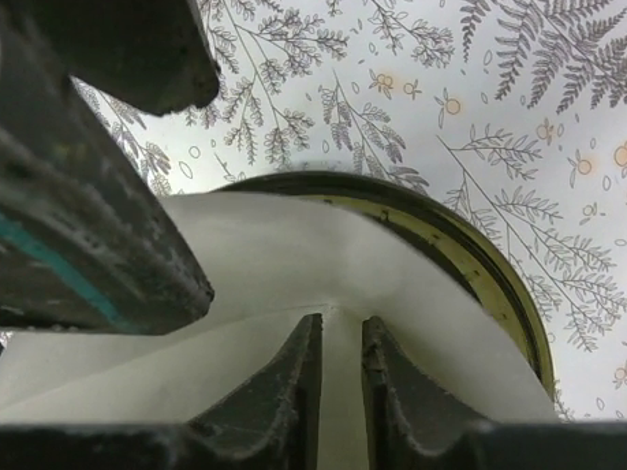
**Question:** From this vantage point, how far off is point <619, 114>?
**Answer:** Point <619, 114> sits 30.8 cm from the camera.

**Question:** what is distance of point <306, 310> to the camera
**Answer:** The estimated depth of point <306, 310> from the camera is 14.1 cm.

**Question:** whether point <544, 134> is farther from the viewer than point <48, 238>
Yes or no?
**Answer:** yes

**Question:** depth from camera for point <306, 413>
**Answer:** The distance from the camera to point <306, 413> is 11.0 cm.

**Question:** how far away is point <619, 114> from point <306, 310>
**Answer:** The vector from point <306, 310> to point <619, 114> has a length of 26.4 cm.

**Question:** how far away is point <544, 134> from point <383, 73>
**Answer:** As the crow flies, point <383, 73> to point <544, 134> is 10.2 cm.

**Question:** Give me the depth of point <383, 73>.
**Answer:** In camera coordinates, point <383, 73> has a depth of 30.7 cm.

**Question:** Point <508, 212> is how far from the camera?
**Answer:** The camera is separated from point <508, 212> by 31.6 cm.

